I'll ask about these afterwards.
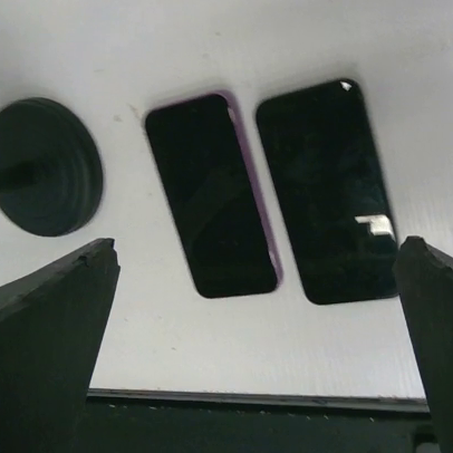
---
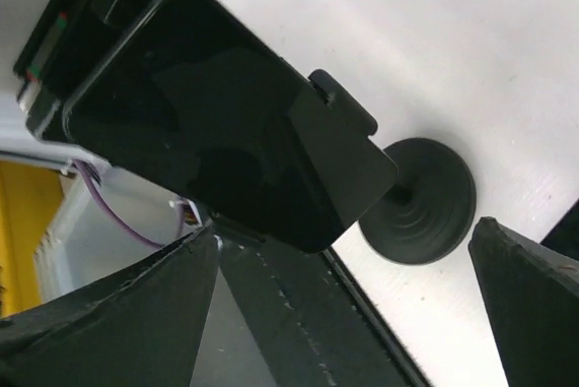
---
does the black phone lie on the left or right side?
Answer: left
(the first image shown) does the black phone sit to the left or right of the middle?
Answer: right
